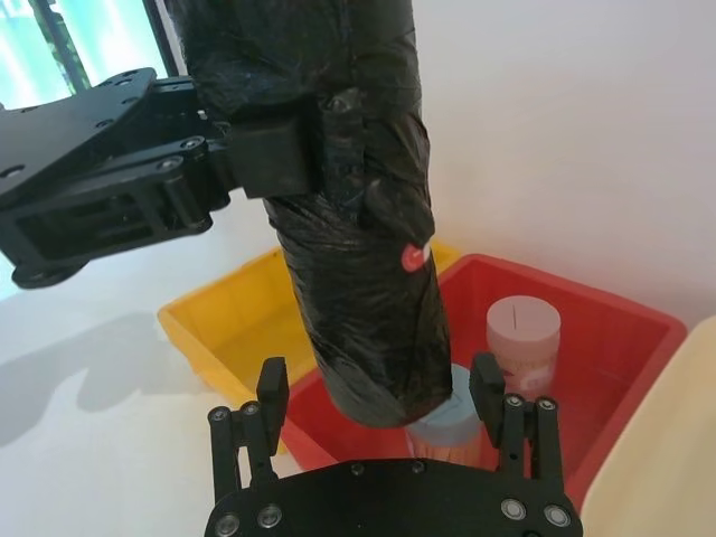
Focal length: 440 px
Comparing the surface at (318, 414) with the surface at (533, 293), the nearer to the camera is the surface at (318, 414).
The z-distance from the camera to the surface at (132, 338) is 50.6cm.
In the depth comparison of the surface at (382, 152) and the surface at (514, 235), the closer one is the surface at (382, 152).
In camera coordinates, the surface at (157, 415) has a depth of 40.2cm.
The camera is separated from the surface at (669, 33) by 28.8cm.
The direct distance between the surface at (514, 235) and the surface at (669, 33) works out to 21.7cm.
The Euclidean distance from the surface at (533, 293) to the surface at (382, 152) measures 31.3cm.
